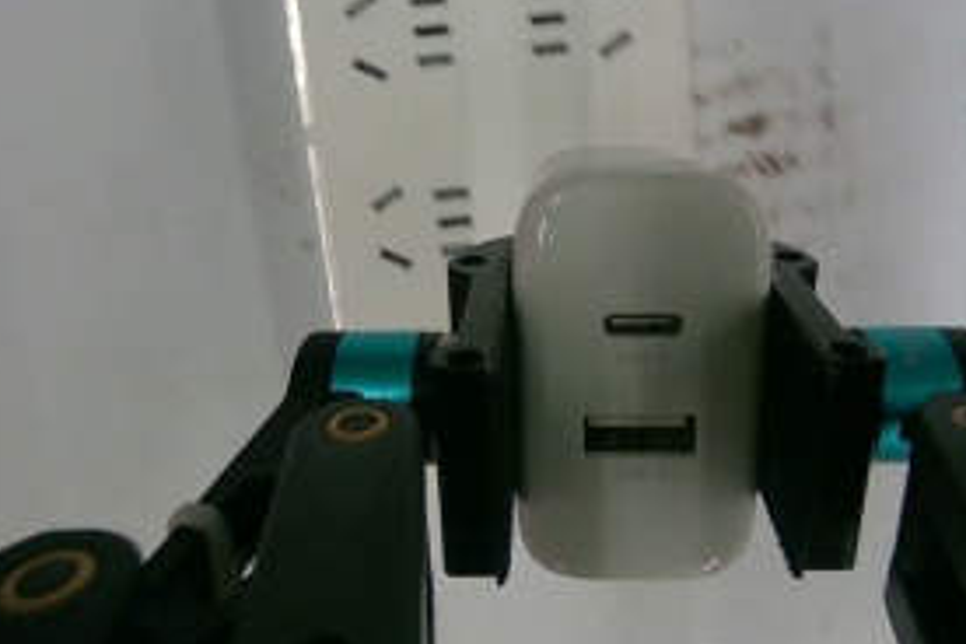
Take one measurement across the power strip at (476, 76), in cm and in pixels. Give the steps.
Physical size ≈ 8.5 cm
Opposite edges: (298, 89), (686, 62)
Apparent size = √((686 - 298)² + (89 - 62)²) = 389 px
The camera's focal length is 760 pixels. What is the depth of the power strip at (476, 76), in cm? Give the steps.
Depth = focal length · physical size / apparent size = 760 · 8.5 / 389 = 16.6 cm
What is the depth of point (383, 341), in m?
0.089
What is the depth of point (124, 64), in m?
0.189
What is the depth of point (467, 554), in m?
0.085
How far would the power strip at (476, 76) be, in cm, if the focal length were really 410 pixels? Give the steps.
Depth = focal length · physical size / apparent size = 410 · 8.5 / 389 = 9.0 cm
